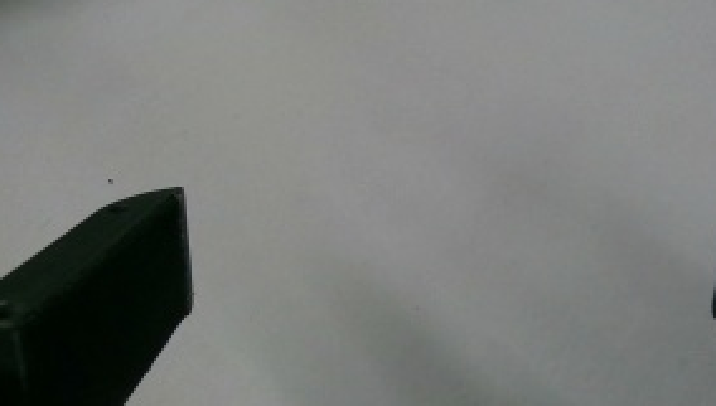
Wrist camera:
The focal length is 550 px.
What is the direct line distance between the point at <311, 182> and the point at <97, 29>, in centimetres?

approx 20.0 centimetres

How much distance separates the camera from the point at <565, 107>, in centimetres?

18.9 centimetres or so.

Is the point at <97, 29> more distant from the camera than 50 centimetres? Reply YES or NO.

NO

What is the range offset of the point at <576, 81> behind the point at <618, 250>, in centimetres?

by 3.7 centimetres

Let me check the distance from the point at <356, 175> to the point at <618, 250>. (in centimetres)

~9.3 centimetres

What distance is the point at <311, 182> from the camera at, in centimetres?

I'd estimate 20.8 centimetres.

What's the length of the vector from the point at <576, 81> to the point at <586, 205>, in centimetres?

Around 5.3 centimetres, point to point.

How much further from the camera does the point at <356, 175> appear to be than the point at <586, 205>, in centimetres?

3.6 centimetres.

